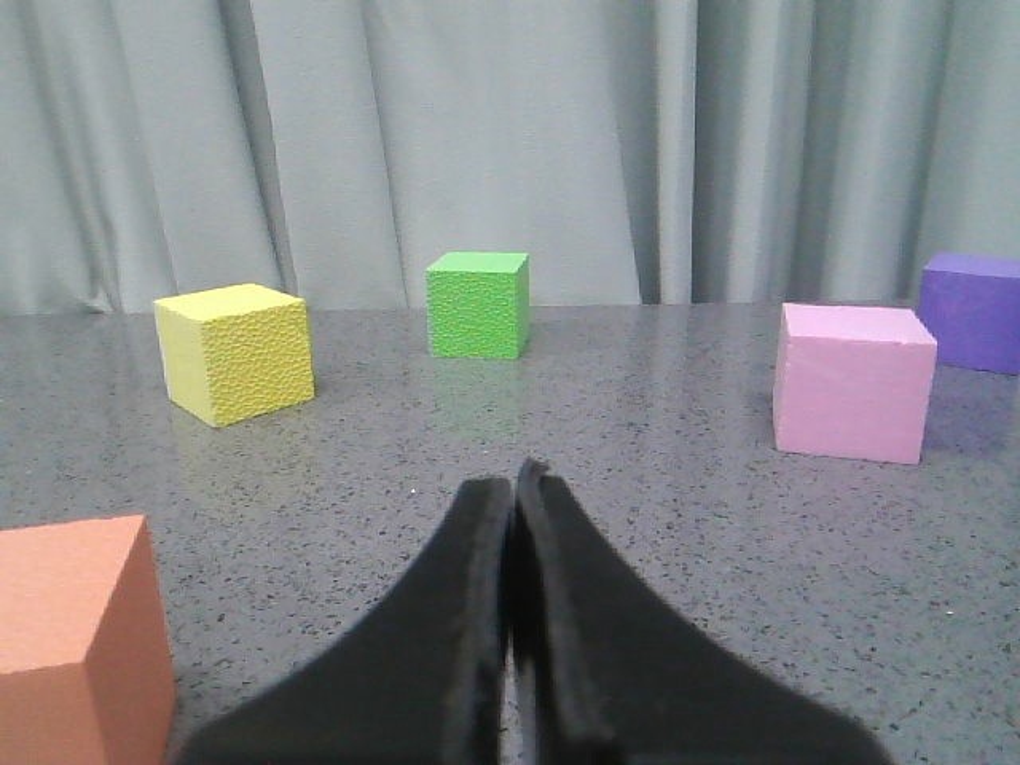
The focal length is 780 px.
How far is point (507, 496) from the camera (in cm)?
11.3
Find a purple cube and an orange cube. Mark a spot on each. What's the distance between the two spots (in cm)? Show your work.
Purple cube: pixel (968, 306), depth: about 48.0 cm
Orange cube: pixel (86, 670), depth: about 16.0 cm
Difference across the image: about 37.5 cm
Depth difference = 48.0 - 16.0 = 32.0 cm
Total distance = sqrt(difference across the image^2 + depth difference^2) = sqrt(37.5^2 + 32.0^2) = 49.3 cm
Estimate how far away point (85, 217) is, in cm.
63.8
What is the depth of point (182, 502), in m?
0.343
